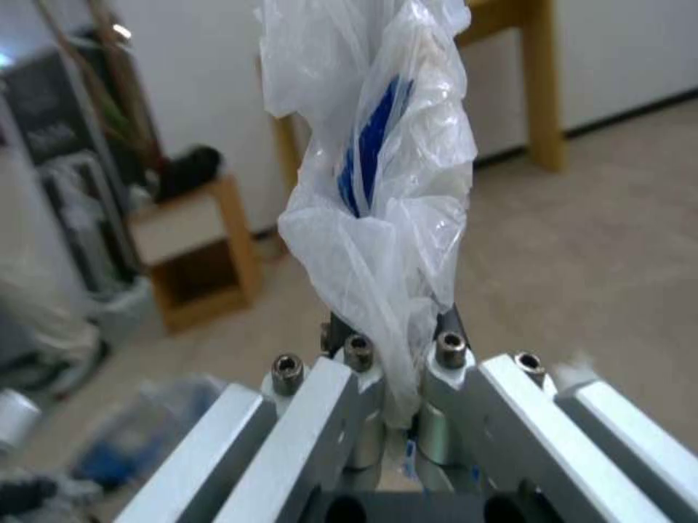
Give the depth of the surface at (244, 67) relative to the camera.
It's 2143 mm away.
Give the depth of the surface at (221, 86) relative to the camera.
It's 2184 mm away.
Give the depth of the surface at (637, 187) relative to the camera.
It's 1413 mm away.
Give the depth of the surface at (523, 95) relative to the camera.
It's 2073 mm away.
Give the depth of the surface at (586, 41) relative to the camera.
It's 1943 mm away.
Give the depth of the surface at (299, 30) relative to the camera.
It's 104 mm away.
